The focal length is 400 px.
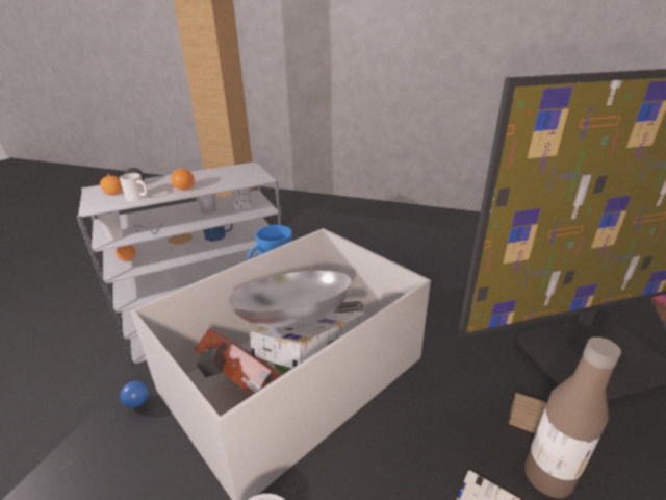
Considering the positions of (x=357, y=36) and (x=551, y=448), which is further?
(x=357, y=36)

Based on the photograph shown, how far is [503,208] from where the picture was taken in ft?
1.626

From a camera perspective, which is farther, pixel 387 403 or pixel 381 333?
pixel 387 403

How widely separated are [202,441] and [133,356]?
1357 mm

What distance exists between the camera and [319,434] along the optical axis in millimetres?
578

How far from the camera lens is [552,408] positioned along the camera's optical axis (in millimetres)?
473

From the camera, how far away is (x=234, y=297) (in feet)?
2.095

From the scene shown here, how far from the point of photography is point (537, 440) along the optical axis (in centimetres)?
50.9

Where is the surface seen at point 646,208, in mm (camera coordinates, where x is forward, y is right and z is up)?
(565, 444, 58)

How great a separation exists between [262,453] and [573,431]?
36.7 centimetres

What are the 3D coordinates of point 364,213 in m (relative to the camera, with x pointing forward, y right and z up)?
(2.924, 0.232, 0.270)

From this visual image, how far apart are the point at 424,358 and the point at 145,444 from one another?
0.471 meters

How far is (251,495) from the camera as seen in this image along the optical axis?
0.512 metres

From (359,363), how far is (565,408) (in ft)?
0.853

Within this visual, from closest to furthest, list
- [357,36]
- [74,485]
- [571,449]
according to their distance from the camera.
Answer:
1. [571,449]
2. [74,485]
3. [357,36]

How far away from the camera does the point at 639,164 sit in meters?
0.520

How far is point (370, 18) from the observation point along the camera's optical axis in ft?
8.365
